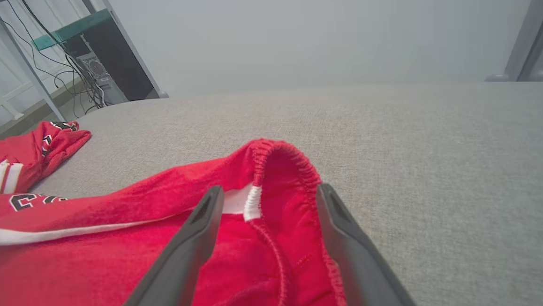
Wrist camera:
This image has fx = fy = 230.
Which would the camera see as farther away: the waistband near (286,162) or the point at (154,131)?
The point at (154,131), I'd say.

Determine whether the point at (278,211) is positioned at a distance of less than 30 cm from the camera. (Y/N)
Y.

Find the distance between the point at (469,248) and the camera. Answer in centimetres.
I'd say 13.3 cm.

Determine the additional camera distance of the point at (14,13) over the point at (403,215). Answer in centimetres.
Just about 88.4 cm.

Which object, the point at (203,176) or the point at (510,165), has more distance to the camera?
The point at (510,165) is deeper.

